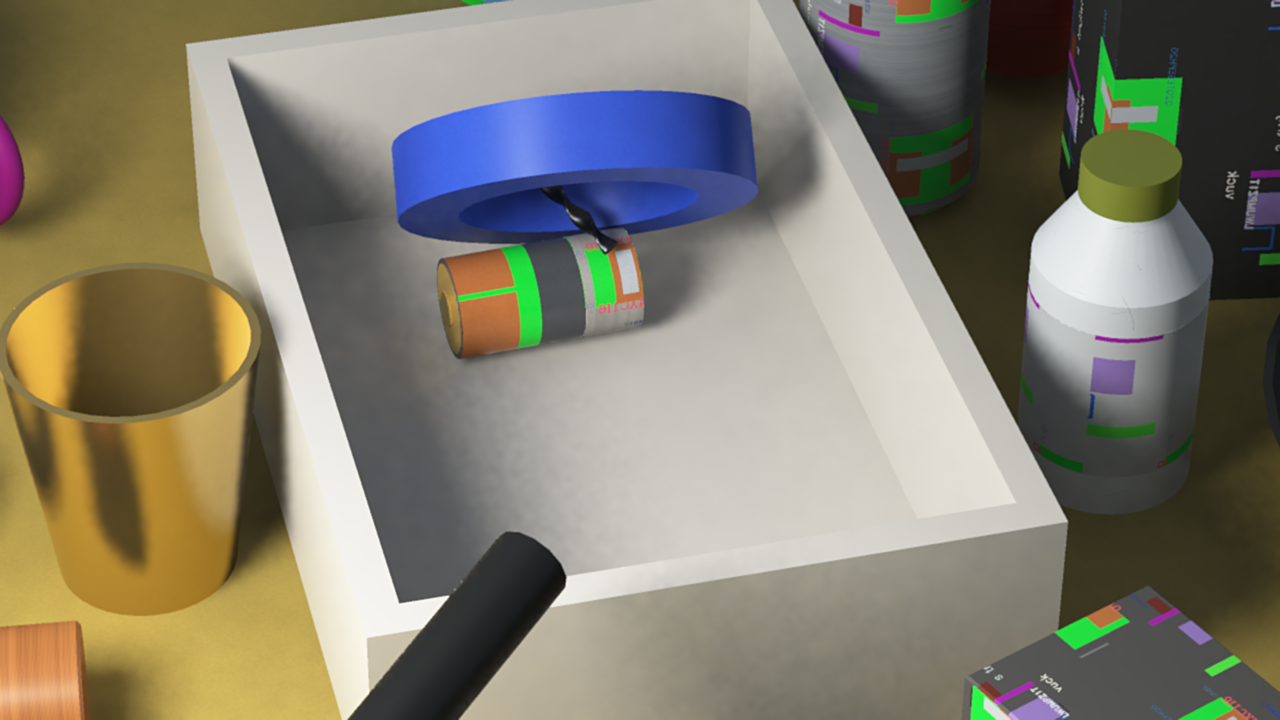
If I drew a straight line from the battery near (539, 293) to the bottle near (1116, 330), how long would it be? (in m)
approx. 0.19 metres
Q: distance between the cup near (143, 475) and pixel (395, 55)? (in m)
approx. 0.22 metres
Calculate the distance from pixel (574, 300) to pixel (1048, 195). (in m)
approx. 0.19 metres
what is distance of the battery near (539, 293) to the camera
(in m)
approx. 1.28 metres
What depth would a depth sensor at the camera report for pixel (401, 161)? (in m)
approx. 1.25 metres
